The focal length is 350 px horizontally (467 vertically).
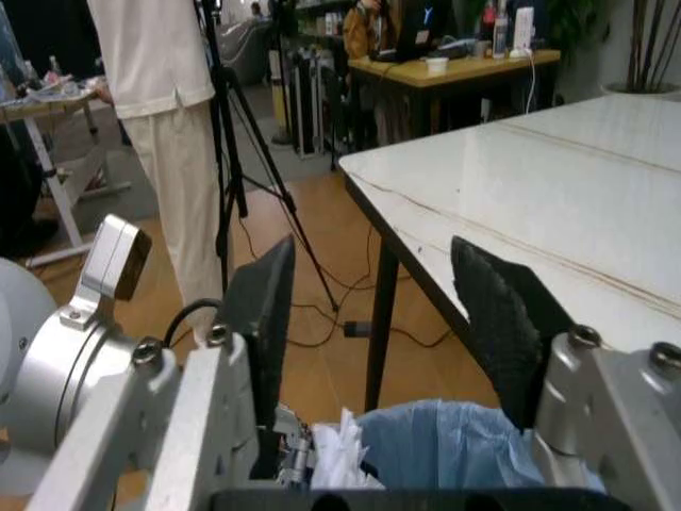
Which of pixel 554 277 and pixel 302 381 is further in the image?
pixel 302 381

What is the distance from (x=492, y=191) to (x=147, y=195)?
3.16 m

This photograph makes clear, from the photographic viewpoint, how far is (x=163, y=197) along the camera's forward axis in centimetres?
109.4

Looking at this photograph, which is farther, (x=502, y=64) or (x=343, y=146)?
(x=343, y=146)

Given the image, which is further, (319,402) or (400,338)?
(400,338)

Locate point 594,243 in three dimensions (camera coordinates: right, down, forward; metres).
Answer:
(0.300, -0.009, 0.399)

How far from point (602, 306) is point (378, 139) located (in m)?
2.55

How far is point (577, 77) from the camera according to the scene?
8.425ft

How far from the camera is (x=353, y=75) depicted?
2.36 meters

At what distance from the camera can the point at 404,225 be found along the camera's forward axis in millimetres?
488

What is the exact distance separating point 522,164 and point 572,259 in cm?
25.7

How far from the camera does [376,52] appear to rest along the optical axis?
7.787ft

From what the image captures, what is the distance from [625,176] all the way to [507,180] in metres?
0.17

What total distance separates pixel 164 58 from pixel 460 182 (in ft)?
2.76

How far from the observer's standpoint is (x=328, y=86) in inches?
126.83

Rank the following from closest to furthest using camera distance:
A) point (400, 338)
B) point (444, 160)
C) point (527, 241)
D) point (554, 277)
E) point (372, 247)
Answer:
point (554, 277) < point (527, 241) < point (444, 160) < point (400, 338) < point (372, 247)

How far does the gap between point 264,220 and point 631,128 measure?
208.3 cm

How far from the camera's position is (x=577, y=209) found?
1.516 ft

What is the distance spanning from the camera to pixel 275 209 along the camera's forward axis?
2.58 metres

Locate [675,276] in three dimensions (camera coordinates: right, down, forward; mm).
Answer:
(339, 18, 343)

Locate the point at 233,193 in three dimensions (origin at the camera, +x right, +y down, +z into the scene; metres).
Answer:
(-0.403, -0.174, 1.317)

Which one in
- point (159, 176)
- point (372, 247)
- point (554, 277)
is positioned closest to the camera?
point (554, 277)

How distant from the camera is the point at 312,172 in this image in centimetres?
312.3
